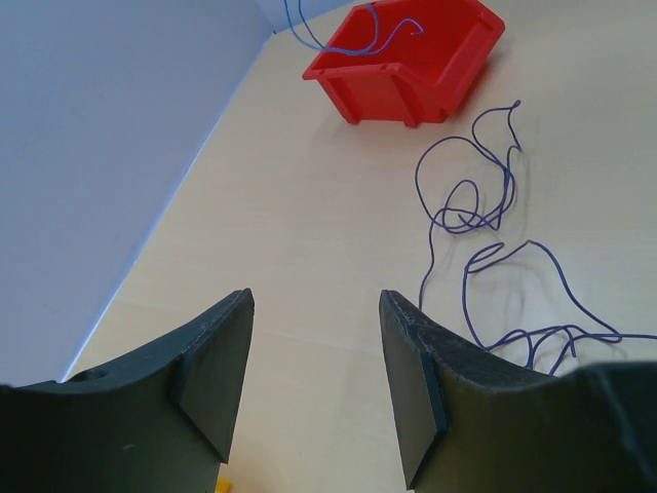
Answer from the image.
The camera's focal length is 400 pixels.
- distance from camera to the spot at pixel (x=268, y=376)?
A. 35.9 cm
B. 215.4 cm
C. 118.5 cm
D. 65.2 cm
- A. 35.9 cm
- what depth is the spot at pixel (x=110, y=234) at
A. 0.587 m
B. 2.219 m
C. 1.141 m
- A. 0.587 m
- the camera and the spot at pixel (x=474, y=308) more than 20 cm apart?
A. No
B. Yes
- B. Yes
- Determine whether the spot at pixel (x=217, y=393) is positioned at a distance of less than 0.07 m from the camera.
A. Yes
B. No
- B. No
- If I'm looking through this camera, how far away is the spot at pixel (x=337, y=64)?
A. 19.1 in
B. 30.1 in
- A. 19.1 in
